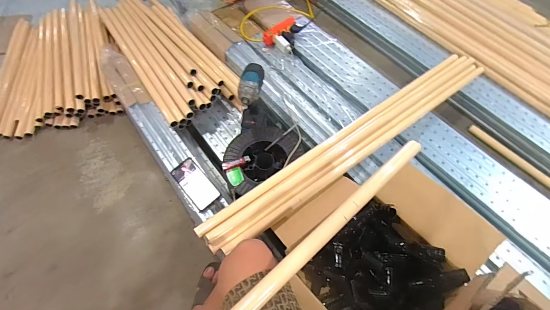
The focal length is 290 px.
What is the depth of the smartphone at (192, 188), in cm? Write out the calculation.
Edges: (179, 164), (211, 204)
Real span across the view ~ 15.1 cm
Span in pixels = sqrt((211 - 179)**2 + (204 - 164)**2) = 51 px
Depth = focal length * real span / span in pixels = 290 * 15.1 / 51 = 85.9 cm
